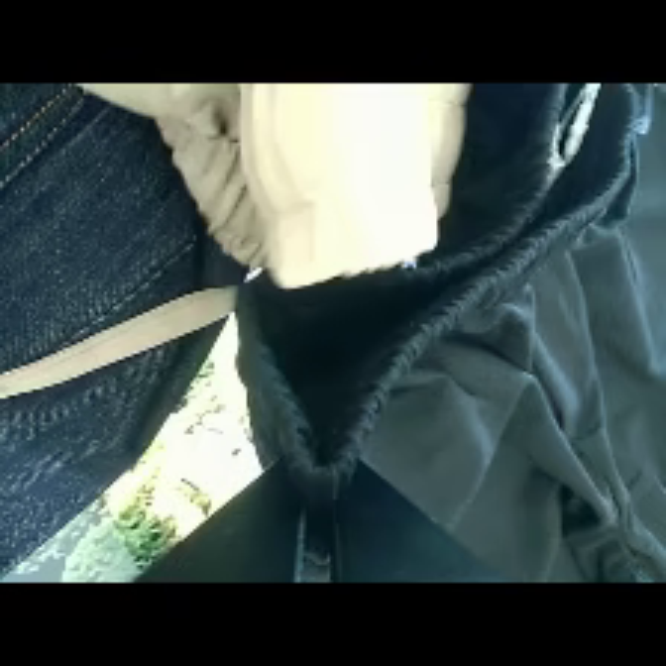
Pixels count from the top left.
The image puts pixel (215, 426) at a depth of 276 millimeters.
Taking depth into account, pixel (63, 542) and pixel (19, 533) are 18 millimeters apart.
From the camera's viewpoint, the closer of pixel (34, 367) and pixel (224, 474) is pixel (34, 367).
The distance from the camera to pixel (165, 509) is 267 millimeters.
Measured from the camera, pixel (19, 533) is 234 millimeters away.
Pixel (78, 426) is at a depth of 234 millimeters.
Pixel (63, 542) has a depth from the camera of 248 millimeters.
